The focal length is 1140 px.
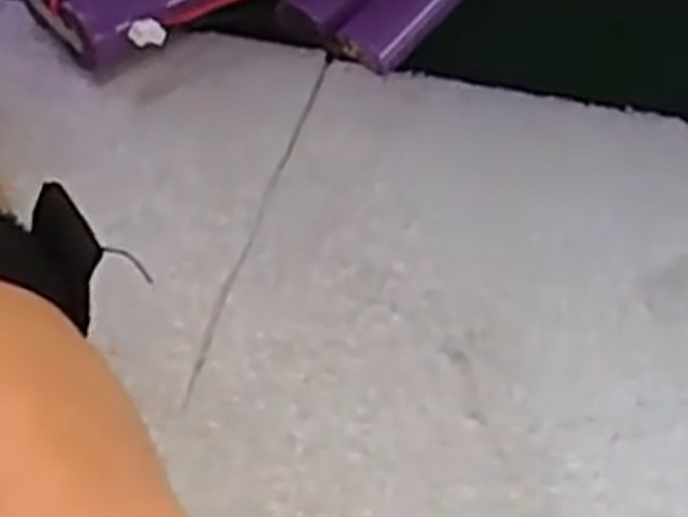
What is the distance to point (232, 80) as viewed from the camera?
0.30 metres

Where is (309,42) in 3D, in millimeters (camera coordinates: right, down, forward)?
(-9, -58, 305)

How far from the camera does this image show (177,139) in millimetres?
290

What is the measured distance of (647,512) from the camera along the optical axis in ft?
0.78

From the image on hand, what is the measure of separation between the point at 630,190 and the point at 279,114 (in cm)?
9.1

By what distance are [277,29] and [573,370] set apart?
0.12 m

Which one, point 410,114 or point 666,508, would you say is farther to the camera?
point 410,114

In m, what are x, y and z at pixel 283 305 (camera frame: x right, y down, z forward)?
(-0.014, 0.011, 0.264)

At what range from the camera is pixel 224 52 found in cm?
30.5

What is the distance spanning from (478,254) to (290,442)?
0.06 metres

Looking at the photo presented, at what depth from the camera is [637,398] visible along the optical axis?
251mm

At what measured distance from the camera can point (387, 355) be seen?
258 millimetres

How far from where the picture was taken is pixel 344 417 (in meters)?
0.25

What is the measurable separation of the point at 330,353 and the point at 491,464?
1.72 inches

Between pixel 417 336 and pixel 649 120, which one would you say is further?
pixel 649 120

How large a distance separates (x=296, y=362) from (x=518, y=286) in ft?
0.18

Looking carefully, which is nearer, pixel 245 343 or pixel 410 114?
pixel 245 343

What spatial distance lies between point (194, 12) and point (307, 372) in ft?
0.35

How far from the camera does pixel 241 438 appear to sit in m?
0.25

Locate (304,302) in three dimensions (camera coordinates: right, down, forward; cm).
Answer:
(-0.9, 1.0, 26.4)

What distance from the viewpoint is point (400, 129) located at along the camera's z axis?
294mm
